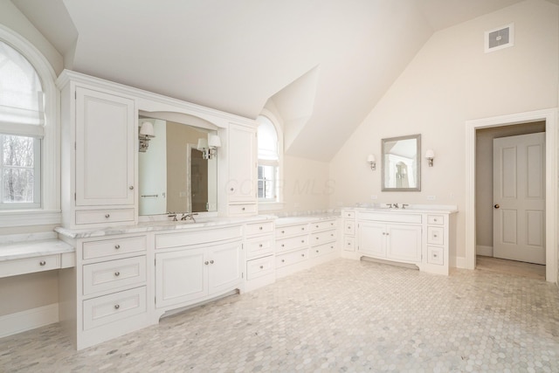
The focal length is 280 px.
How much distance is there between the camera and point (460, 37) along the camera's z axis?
14.5ft

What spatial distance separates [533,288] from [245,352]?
3.59 m

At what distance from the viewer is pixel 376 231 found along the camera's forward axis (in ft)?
15.1

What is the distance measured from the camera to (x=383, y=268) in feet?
14.2

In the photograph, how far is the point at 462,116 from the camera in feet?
14.3

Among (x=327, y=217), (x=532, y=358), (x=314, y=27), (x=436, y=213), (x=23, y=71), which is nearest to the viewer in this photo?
(x=532, y=358)

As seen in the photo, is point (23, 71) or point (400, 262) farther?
point (400, 262)

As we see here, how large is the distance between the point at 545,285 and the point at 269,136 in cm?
426

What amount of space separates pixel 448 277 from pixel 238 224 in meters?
3.01

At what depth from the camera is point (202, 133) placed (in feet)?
11.5

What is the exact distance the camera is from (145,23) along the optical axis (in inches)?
93.5

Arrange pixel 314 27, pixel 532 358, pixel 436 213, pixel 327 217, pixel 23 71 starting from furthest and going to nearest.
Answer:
pixel 327 217, pixel 436 213, pixel 314 27, pixel 23 71, pixel 532 358

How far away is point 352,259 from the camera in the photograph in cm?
488

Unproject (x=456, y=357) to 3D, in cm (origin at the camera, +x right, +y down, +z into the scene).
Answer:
(128, 124, 202)

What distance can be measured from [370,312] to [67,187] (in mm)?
3023

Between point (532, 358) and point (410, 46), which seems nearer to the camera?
point (532, 358)

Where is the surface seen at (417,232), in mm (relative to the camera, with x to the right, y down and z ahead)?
(2077, 694, 4203)

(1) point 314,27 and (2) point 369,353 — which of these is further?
(1) point 314,27

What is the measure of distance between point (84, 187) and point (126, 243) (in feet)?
1.95

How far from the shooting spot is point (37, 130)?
2543mm

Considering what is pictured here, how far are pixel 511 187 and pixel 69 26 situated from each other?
6.35 meters

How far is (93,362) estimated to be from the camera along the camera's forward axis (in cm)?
198

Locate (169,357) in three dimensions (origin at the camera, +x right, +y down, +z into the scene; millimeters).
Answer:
(-798, 1247, 2041)
